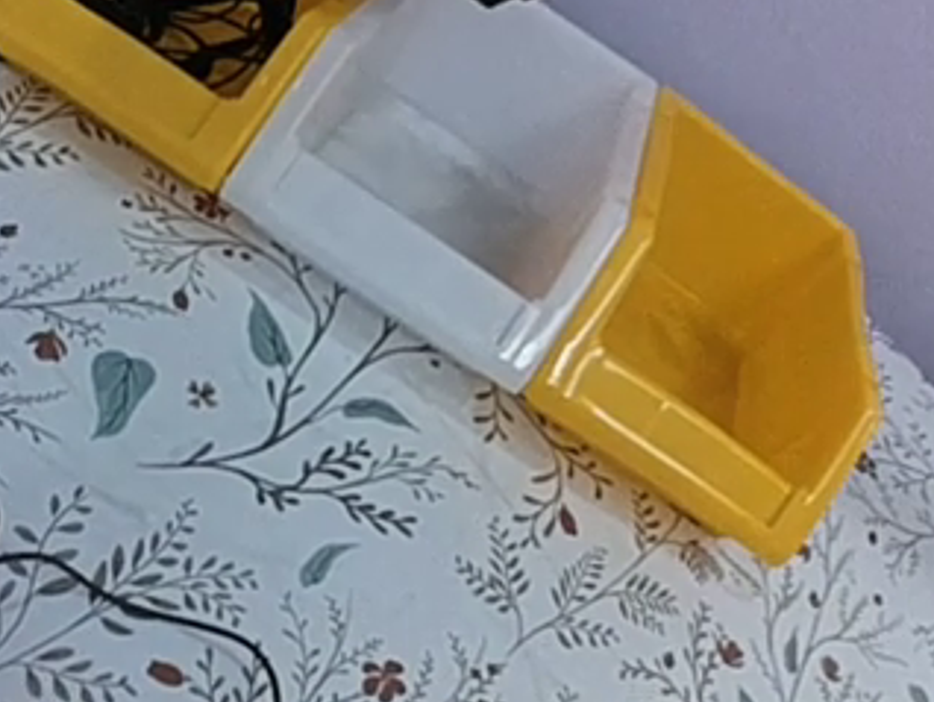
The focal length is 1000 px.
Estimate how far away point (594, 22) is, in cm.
67.9
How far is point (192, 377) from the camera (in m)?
0.308
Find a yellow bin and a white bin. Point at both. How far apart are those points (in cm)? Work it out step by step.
Yellow bin: pixel (709, 365), depth ≈ 43.8 cm
White bin: pixel (450, 160), depth ≈ 45.9 cm
Offset across the image ≈ 15.1 cm
Depth offset = 45.9 - 43.8 = 2.1 cm
Total distance = sqrt(offset across the image^2 + depth offset^2) = sqrt(15.1^2 + 2.1^2) = 15.2 cm
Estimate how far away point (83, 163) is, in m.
0.352
